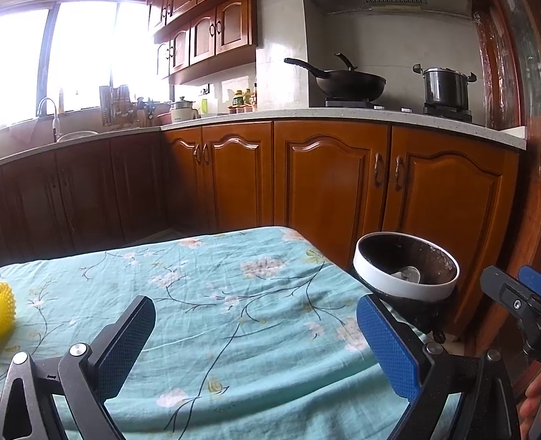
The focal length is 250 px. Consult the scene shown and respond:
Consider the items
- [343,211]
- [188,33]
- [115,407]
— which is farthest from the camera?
[188,33]

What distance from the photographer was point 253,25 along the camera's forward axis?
3.671 feet

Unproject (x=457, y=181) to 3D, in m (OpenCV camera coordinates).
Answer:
(0.512, -0.109, 0.542)

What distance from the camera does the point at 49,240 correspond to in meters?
0.964

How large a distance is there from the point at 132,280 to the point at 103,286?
2.11 inches

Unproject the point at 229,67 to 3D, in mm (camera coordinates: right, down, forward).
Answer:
(-284, -1131, 1602)

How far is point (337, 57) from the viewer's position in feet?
3.815

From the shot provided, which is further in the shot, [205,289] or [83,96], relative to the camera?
[83,96]

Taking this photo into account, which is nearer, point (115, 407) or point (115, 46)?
point (115, 407)

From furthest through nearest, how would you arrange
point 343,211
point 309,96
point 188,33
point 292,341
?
point 188,33 > point 309,96 > point 343,211 > point 292,341

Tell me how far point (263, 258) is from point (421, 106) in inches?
45.70

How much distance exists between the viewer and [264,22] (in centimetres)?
109.8

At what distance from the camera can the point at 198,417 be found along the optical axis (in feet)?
0.527

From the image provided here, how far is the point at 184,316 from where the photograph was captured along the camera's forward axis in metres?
0.289

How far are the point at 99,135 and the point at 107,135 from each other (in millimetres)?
52

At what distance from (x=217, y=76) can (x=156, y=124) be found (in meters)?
0.604

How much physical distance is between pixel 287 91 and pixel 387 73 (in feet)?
1.830

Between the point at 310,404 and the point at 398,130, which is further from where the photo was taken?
the point at 398,130

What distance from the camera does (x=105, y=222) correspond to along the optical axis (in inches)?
48.22

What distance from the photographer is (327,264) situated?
0.416m

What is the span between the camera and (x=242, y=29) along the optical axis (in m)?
1.154

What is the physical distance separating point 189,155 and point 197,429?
4.347 ft

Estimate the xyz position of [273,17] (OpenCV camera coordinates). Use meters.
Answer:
(0.037, -1.117, 1.053)
